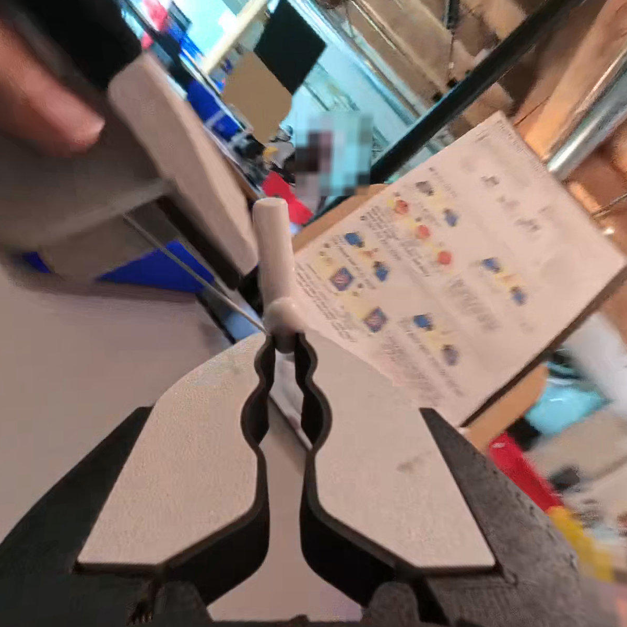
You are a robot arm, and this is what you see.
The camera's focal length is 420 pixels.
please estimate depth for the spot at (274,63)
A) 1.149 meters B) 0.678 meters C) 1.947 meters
C
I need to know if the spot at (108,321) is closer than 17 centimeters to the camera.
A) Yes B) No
B
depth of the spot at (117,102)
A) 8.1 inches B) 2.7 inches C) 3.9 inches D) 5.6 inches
C
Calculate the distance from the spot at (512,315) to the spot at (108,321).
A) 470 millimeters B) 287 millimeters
A
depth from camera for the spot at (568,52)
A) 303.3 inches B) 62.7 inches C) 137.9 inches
C
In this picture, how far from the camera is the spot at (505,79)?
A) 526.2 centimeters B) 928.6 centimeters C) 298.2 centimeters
A
